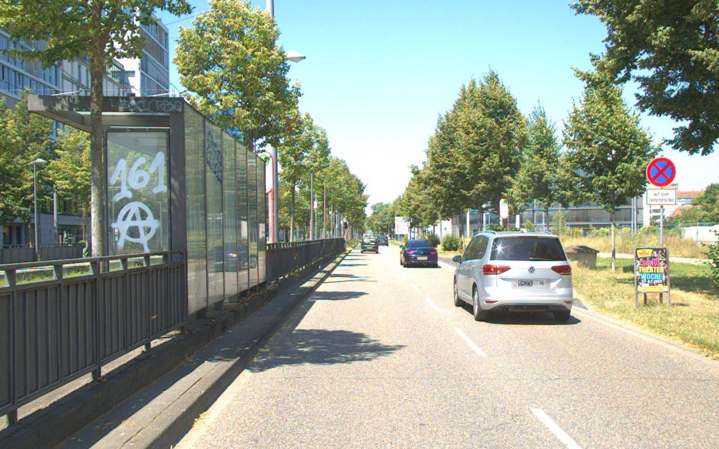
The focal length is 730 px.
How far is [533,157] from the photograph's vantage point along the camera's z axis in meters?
37.6

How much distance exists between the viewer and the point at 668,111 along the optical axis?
20462 millimetres

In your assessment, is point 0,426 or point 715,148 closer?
point 0,426

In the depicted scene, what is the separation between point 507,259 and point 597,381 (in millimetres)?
4784

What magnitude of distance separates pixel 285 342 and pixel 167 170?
3048mm

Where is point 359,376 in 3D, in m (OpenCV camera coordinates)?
(0.00, 1.64, 8.22)

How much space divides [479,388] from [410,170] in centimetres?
6144

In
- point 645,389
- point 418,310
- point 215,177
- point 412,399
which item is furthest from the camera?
point 418,310

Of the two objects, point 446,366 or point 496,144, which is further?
point 496,144

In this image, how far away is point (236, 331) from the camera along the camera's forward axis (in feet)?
35.4

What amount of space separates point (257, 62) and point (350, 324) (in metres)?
6.43

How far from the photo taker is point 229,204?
12079 mm

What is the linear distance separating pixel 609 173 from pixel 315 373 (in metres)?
21.9

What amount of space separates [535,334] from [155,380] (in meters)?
6.89

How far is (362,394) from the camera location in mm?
7295

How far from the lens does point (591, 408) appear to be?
6.72 m

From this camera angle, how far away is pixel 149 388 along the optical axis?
669 cm

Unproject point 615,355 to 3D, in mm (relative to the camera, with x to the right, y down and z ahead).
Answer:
(3431, 1675, 9707)

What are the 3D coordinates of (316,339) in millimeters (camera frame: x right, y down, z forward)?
(-664, 1688, 11206)

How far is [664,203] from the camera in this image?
14589mm

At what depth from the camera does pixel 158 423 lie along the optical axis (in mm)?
5434

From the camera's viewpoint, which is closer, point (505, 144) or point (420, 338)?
point (420, 338)

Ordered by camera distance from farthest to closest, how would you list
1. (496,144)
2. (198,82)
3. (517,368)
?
(496,144), (198,82), (517,368)
